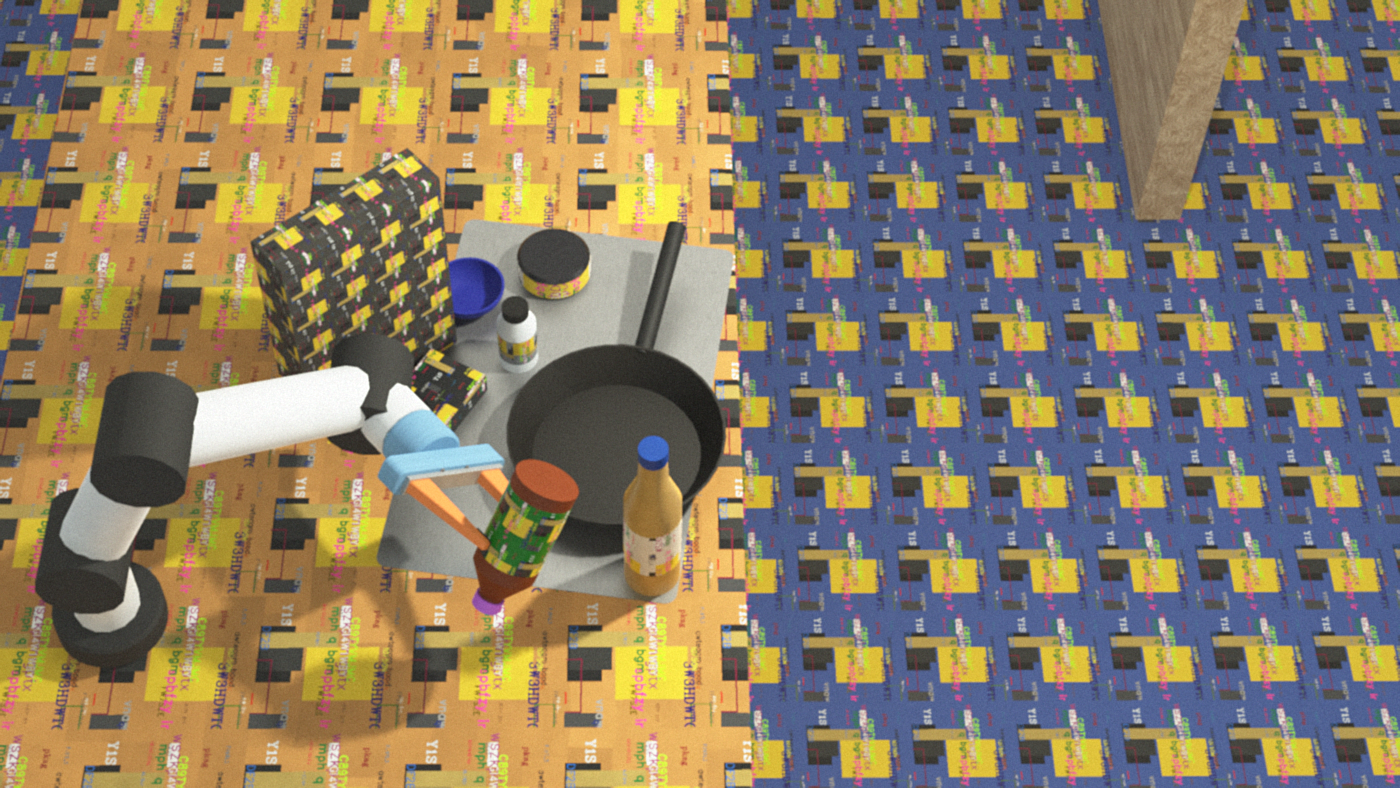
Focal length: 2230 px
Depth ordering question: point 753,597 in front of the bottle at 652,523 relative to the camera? nope
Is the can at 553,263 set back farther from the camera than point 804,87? nope
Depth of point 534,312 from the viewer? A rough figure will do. 2.6 m
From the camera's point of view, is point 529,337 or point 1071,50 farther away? point 1071,50
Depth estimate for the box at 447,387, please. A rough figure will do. 2.5 m
